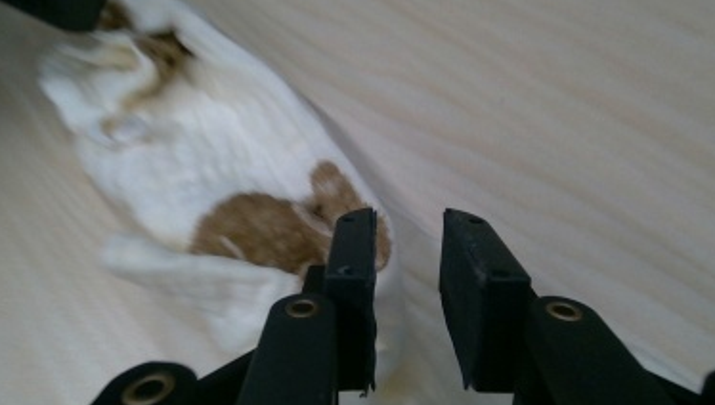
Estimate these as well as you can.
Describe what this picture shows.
A black two-fingered gripper is held above a crumpled white cloth with brown designs, lying on a pale wood-grain surface.
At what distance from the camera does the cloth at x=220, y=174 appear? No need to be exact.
about 16 cm
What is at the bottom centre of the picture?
It is a black gripper with two jaws held apart.
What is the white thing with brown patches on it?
It is a piece of white cloth with brown animal-like pictures on it.
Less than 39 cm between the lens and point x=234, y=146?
yes
